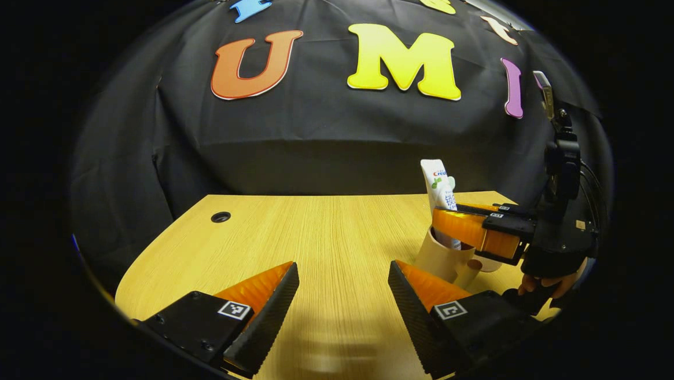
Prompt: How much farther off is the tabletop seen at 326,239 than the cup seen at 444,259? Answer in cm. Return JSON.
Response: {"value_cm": 18.4}

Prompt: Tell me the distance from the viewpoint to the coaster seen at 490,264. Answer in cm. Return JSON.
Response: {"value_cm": 24.3}

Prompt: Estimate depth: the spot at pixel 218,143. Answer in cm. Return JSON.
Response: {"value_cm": 45.8}

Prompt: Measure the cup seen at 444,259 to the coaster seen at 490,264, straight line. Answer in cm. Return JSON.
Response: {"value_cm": 19.4}

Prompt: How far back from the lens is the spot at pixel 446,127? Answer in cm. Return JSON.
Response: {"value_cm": 47.5}

